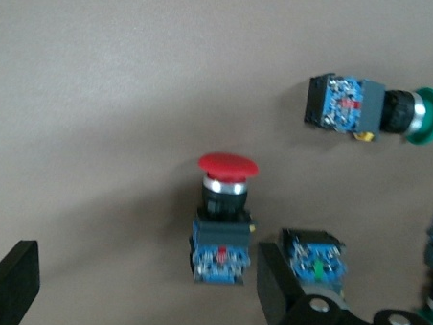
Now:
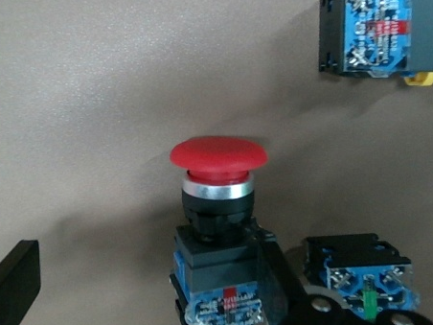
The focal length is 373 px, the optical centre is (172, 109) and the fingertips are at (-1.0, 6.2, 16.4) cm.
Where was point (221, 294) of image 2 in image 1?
[216, 250]
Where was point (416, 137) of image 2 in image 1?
[356, 171]
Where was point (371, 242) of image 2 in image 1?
[322, 235]
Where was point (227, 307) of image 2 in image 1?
[219, 259]
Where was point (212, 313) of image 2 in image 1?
[209, 261]
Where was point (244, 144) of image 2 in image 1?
[246, 161]
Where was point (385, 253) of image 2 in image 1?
[330, 240]
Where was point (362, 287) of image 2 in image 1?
[315, 259]
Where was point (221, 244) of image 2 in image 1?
[222, 220]
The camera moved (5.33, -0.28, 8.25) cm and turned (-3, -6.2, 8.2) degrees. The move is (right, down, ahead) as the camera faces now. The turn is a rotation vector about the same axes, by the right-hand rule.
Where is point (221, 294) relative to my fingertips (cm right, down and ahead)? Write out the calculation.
In image 1: (216, 250)
Lens distortion: small
Corrected for the turn = (216, 250) rotated by (3, 6.2, -8.2) degrees = (275, 220)
Shift in y = 220 - 294 = -74 px
Pixels from centre = 220 - 109 = 111 px
Depth = (focal length · move down - pixels from centre · move ahead) / shift = (373 · (-0.28) - 111 · 8.25) / (-74) = (-104.44 - 915.75) / (-74) = -1020.19 / (-74) = 13.8 cm
Right of the camera = (x - centre x) · depth / focal length = (221 - 172) · 13.8 / 373 = 1.8 cm
Down from the camera = (y - centre y) · depth / focal length = (294 - 109) · 13.8 / 373 = 6.8 cm
From the fingertips = (right, down, depth) - fingertips = (1.8, 6.8, 13.8) - (-1.0, 6.2, 16.4) = (2.8, 0.6, -2.6) cm
Would closing now pinch that exact spot? maybe
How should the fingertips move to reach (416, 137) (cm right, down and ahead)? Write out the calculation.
In image 1: (356, 171)
Lens distortion: small
Corrected for the turn = (356, 171) rotated by (3, 6.2, -8.2) degrees = (414, 123)
Shift in y = 123 - 137 = -14 px
Pixels from centre = 123 - 109 = 14 px
Depth = (focal length · move down - pixels from centre · move ahead) / shift = (373 · (-0.28) - 14 · 8.25) / (-14) = (-104.44 - 115.5) / (-14) = -219.94 / (-14) = 15.7 cm
Right of the camera = (x - centre x) · depth / focal length = (416 - 172) · 15.7 / 373 = 10.3 cm
Down from the camera = (y - centre y) · depth / focal length = (137 - 109) · 15.7 / 373 = 1.2 cm
From the fingertips = (right, down, depth) - fingertips = (10.3, 1.2, 15.7) - (-1.0, 6.2, 16.4) = (11.3, -5.0, -0.7) cm
Would closing now pinch that exact spot? no
